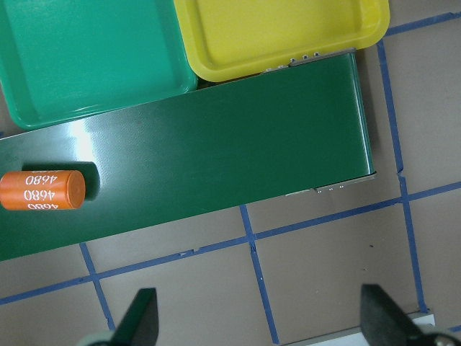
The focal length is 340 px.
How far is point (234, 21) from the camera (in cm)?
45.0
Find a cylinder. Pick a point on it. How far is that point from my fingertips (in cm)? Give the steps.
Where the fingertips would meet: pixel (256, 293), depth ≈ 16.0 cm
Cylinder: pixel (26, 190), depth ≈ 39.3 cm
Forward = object depth − fingertip depth = 39.3 − 16.0 = 23.3 cm
Right of the fingertips ≈ -25.4 cm
Down from the fingertips ≈ -3.7 cm
Distance = √(forward² + right² + down²) = √(23.3² + (-25.4)² + (-3.7)²) = 34.7 cm
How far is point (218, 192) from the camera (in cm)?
41.9
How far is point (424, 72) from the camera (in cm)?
46.9
